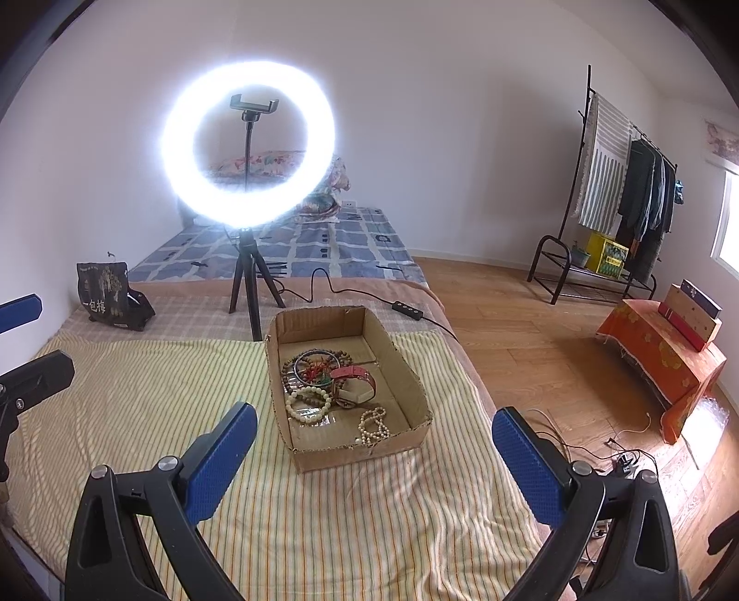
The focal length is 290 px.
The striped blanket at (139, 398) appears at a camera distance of 13 inches.
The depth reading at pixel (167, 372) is 15 inches.
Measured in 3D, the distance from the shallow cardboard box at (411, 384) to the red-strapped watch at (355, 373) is 3 inches.
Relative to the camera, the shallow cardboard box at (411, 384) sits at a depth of 14 inches.
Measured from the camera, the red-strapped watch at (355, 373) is 14 inches away.
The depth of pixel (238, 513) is 9 inches.
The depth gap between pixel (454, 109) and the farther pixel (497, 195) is 13 inches.
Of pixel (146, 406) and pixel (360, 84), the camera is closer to pixel (146, 406).
